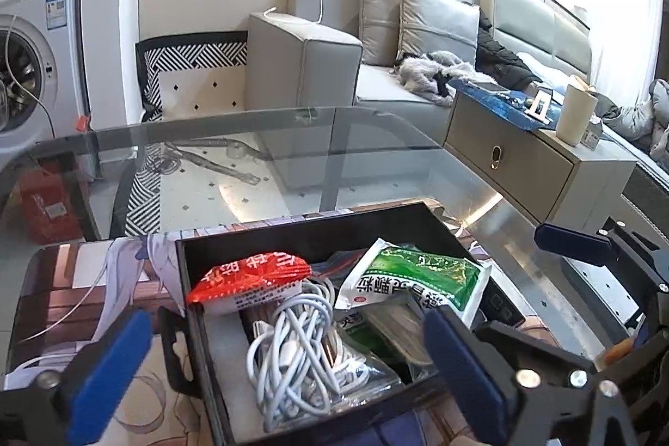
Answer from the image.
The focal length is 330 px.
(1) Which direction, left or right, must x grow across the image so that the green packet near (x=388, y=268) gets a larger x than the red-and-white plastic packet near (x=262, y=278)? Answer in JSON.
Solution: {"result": "right"}
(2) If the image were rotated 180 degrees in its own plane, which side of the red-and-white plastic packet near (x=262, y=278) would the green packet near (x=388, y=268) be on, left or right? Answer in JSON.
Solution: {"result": "left"}
